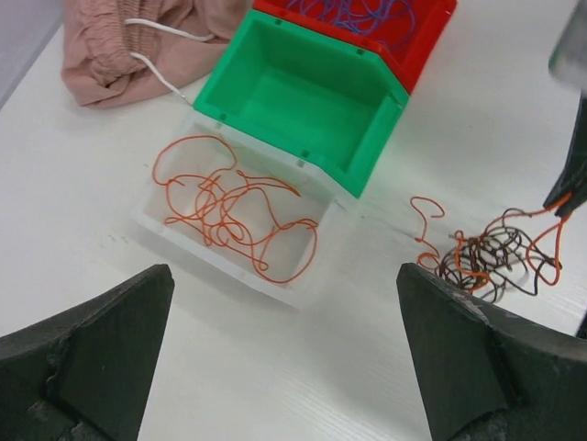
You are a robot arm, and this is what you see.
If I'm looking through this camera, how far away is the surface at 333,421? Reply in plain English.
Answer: It's roughly 377 millimeters from the lens.
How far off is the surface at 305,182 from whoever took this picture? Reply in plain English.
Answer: Estimated at 389 millimeters.
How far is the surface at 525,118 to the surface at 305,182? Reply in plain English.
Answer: It's about 242 millimeters.
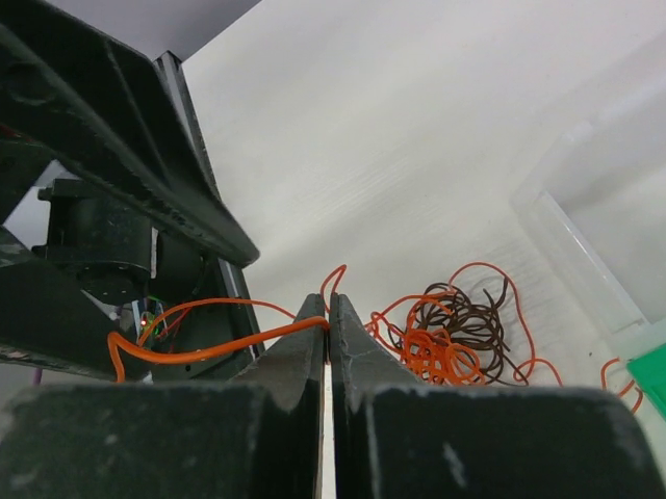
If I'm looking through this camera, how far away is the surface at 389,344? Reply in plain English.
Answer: It's roughly 342 millimeters from the lens.
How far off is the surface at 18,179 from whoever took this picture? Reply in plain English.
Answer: Estimated at 153 millimeters.
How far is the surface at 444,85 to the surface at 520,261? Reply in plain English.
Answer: It's about 167 millimeters.
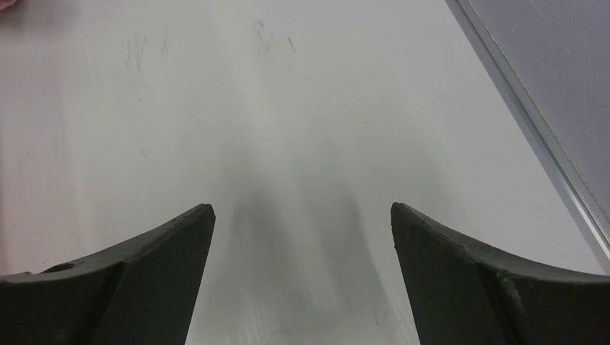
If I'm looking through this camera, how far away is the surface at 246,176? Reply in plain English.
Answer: It's roughly 194 millimeters from the lens.
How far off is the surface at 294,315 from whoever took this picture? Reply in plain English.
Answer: Estimated at 170 millimeters.
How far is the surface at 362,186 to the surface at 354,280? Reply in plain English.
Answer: It's about 59 millimeters.
